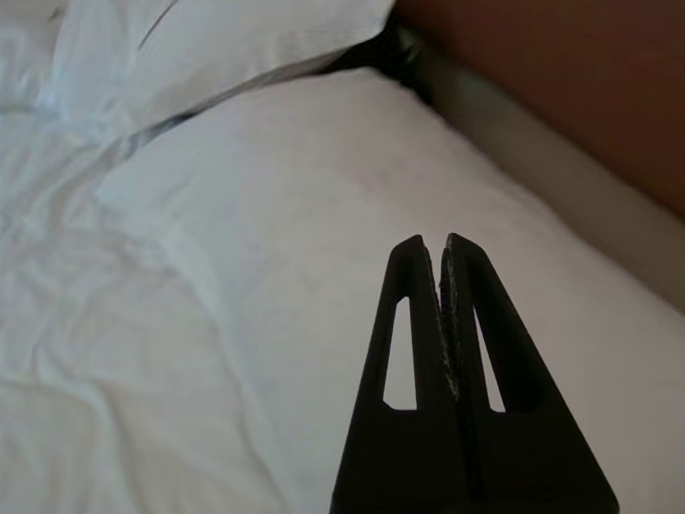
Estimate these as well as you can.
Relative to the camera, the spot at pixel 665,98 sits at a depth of 51.3 centimetres.
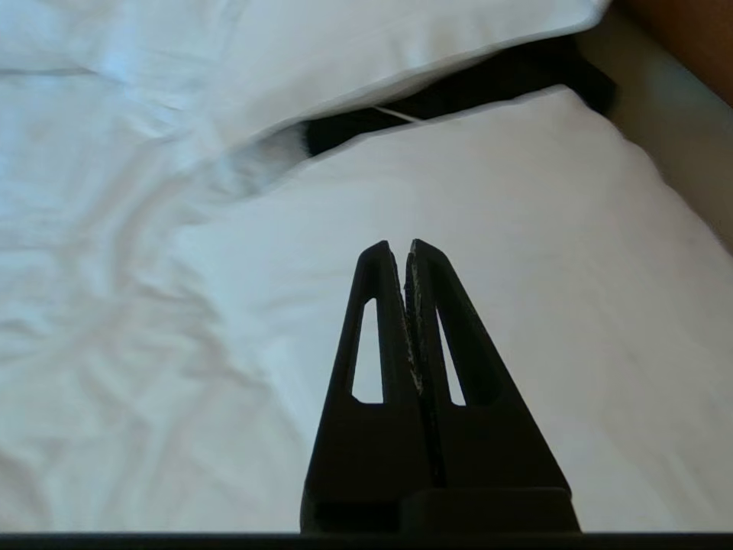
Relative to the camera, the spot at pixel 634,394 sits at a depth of 24.8 centimetres.
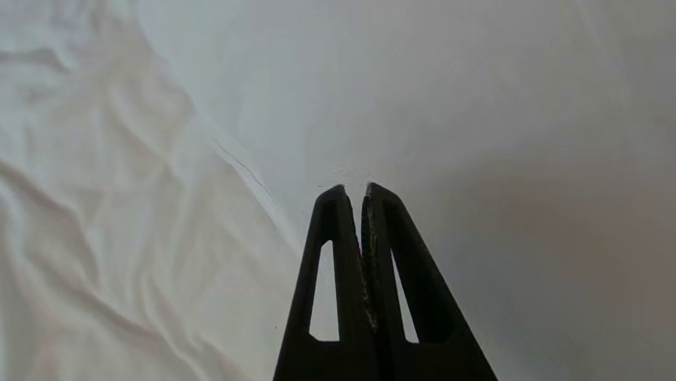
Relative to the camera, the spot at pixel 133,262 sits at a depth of 35.5 centimetres.
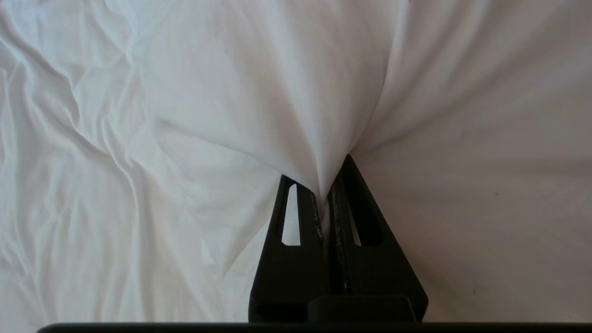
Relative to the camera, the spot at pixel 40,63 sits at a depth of 39.6 centimetres.
